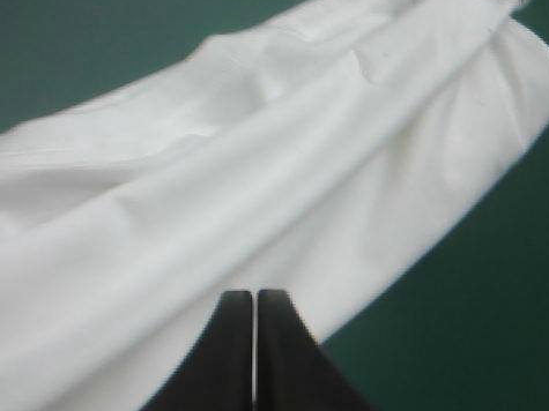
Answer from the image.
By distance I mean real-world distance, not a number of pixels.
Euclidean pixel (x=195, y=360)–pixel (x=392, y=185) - 24cm
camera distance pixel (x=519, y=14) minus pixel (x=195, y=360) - 31cm
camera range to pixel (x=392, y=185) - 31cm
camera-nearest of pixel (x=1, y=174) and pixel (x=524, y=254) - pixel (x=1, y=174)
